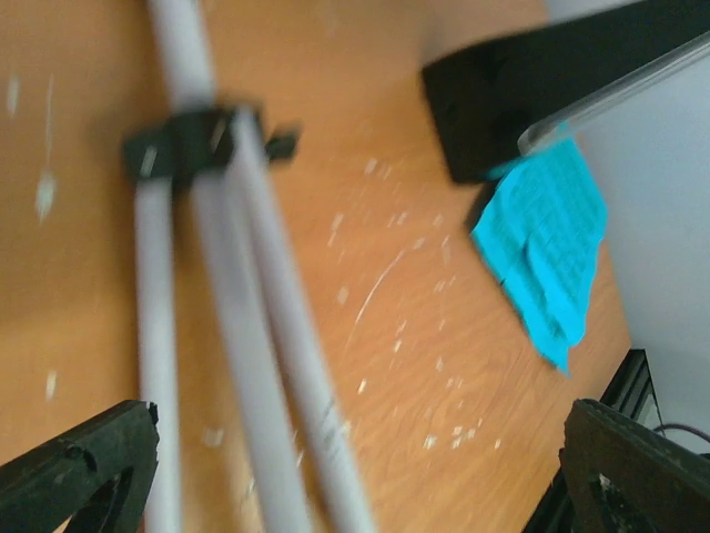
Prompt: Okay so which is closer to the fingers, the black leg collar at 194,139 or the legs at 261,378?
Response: The legs.

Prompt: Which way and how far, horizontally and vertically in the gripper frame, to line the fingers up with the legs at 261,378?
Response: Left 3.8 cm, then down 4.0 cm.

